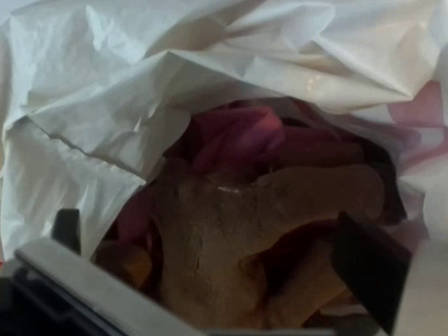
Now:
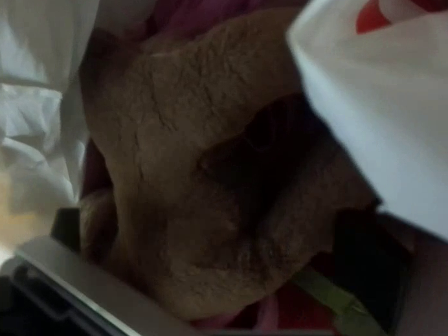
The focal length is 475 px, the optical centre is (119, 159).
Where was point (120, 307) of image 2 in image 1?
on the gripper
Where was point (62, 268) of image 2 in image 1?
on the gripper
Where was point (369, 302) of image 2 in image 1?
on the gripper
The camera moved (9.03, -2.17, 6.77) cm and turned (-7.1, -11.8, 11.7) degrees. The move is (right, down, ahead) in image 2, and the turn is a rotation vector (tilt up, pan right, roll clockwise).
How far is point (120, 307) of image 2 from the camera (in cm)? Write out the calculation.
Match in image 1: it moves with the camera, so can't triangulate
Estimated depth ≈ 9.0 cm
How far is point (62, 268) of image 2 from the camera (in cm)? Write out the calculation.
Match in image 1: it moves with the camera, so can't triangulate
Estimated depth ≈ 11.2 cm
